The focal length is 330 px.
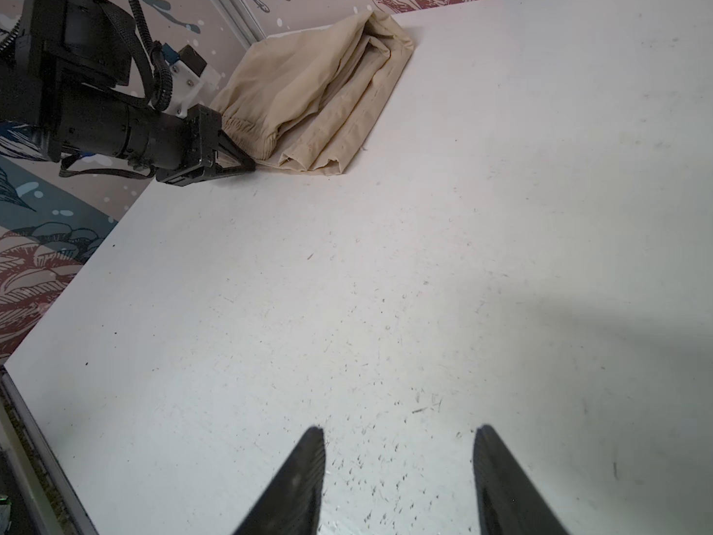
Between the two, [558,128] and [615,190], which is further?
[558,128]

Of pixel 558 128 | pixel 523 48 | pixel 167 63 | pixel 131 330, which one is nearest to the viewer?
pixel 558 128

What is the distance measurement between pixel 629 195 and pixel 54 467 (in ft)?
2.027

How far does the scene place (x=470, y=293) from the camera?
0.258m

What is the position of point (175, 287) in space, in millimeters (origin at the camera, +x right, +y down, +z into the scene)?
(-223, 22, 450)

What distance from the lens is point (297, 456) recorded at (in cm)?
8.3

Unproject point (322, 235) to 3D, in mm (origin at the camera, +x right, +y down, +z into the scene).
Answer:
(-34, -34, 369)

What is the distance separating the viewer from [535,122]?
29.9 cm

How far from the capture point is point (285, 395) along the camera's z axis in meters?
0.301

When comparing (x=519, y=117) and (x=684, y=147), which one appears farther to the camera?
(x=519, y=117)

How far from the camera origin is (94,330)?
48.9 centimetres

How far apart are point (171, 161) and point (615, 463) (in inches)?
18.28

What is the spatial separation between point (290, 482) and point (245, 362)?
0.283 m

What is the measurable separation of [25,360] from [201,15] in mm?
632

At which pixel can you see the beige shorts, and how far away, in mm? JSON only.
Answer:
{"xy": [318, 93], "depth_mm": 443}

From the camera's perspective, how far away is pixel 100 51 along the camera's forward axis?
1.038 ft

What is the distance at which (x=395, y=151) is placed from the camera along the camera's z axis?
374 millimetres

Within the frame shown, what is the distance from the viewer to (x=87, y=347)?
18.82 inches
